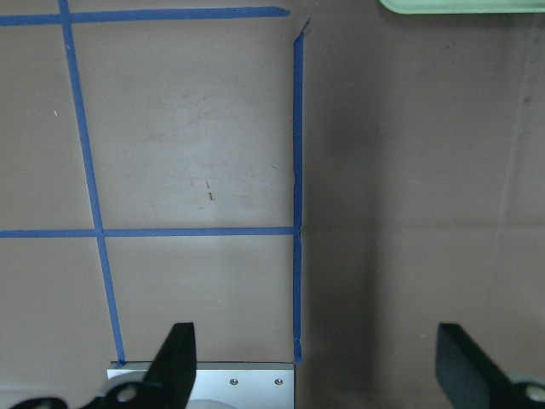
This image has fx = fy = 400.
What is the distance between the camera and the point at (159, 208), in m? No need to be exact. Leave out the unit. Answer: 0.48
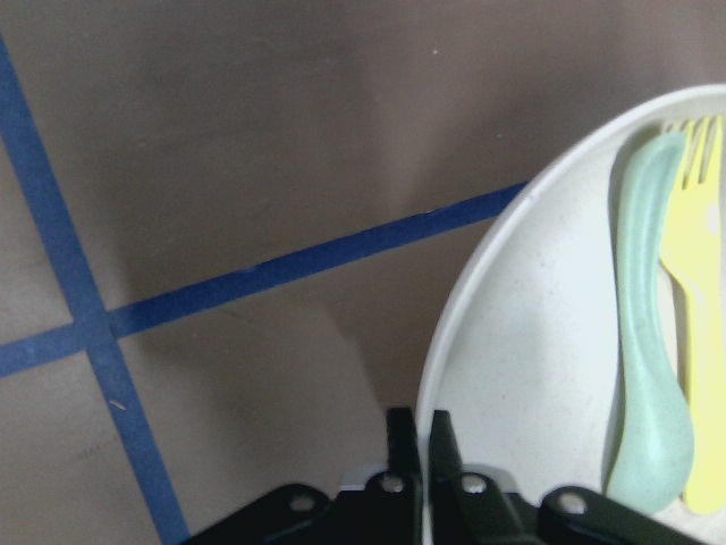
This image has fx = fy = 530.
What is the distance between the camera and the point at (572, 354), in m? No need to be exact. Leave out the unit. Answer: 0.20
